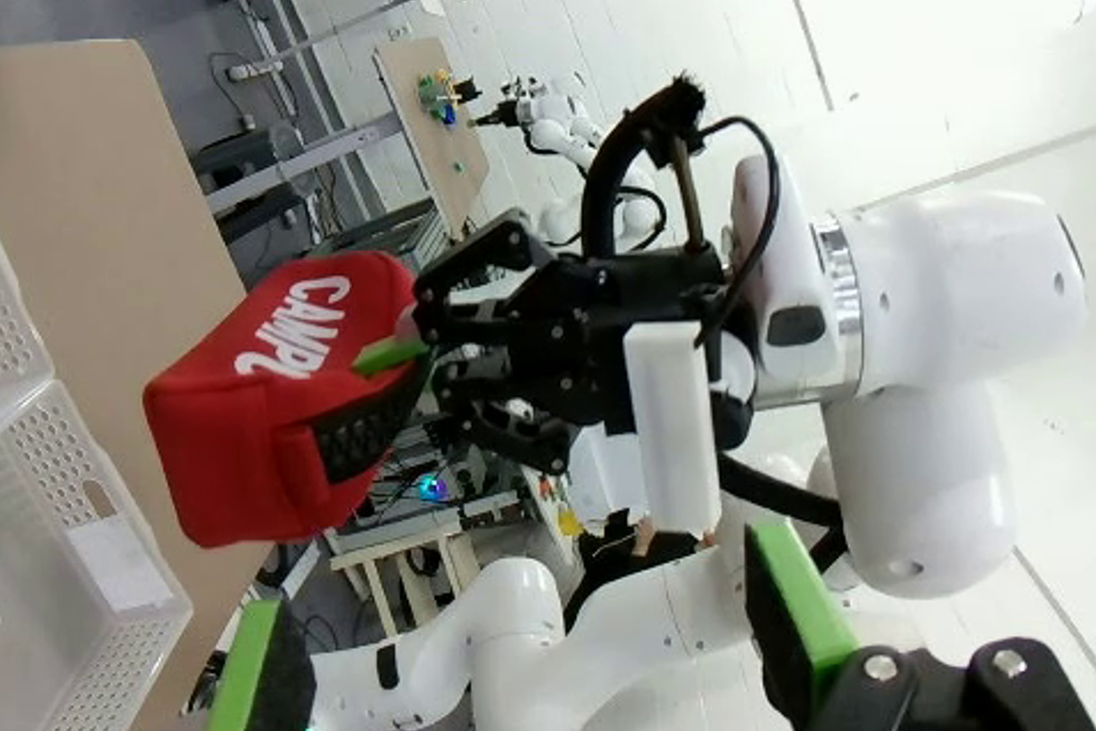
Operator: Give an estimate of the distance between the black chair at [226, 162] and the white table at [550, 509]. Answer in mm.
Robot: Straight line: 1512 mm.
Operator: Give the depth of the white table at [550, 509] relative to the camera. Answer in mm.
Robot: Close to 2705 mm.
